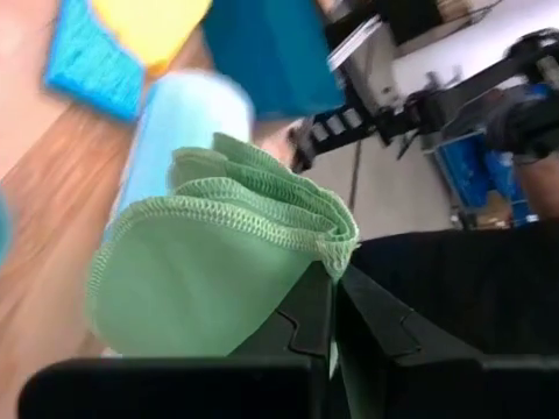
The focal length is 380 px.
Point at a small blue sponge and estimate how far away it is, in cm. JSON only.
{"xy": [93, 71], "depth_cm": 27.1}
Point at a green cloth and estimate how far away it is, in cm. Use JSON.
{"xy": [205, 256], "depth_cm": 11.1}
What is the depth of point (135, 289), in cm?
12.0
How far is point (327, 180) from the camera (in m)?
2.47
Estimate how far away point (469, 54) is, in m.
3.84
